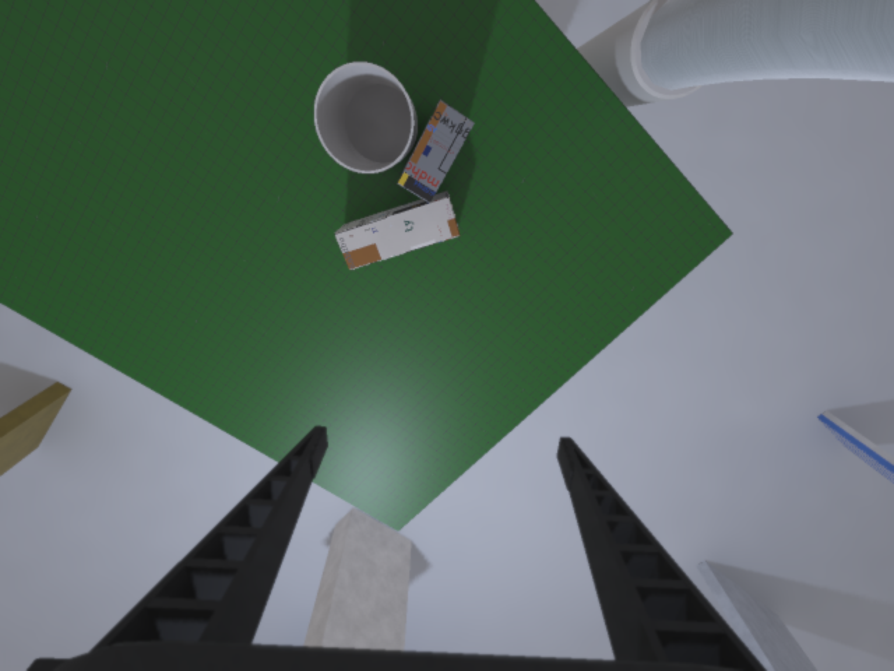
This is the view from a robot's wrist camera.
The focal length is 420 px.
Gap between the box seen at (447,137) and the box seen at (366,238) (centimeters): 0.5 centimetres
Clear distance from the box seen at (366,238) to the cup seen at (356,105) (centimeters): 4.2 centimetres
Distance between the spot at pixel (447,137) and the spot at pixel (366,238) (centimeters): 13.3 centimetres
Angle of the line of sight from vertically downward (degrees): 25°
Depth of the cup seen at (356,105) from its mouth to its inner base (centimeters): 10.5 centimetres
